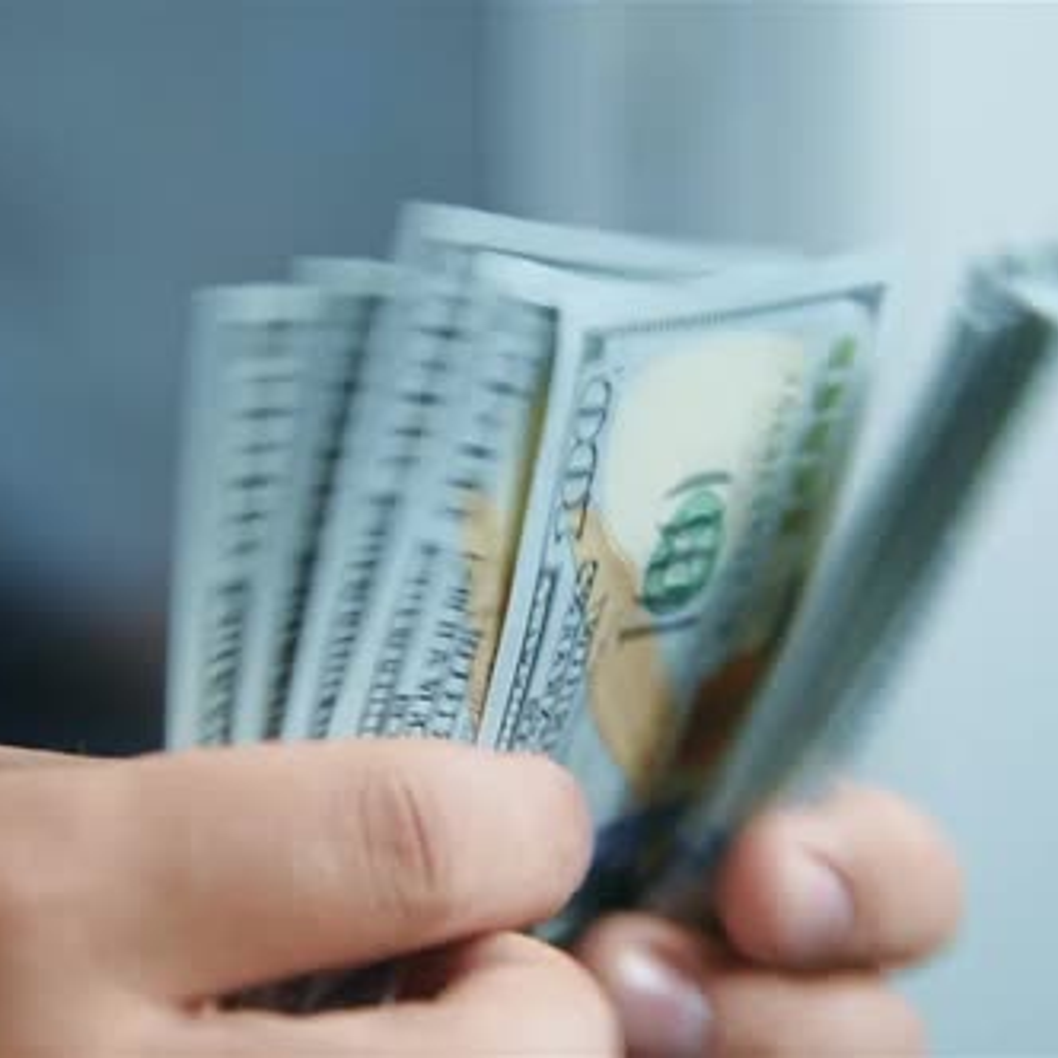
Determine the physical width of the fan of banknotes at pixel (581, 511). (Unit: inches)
4 inches.
